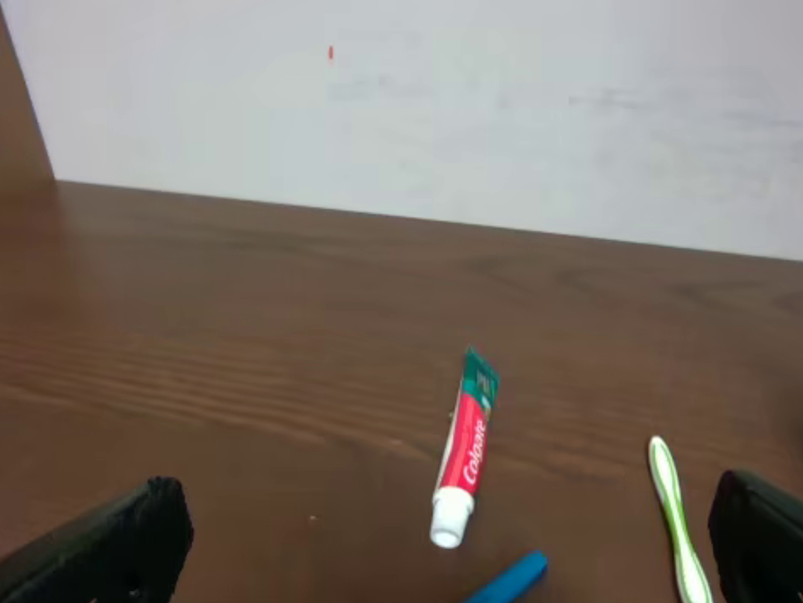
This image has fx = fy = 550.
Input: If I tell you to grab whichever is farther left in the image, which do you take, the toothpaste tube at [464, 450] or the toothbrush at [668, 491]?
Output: The toothpaste tube
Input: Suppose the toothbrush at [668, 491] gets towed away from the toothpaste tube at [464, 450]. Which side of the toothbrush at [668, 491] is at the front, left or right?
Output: Right
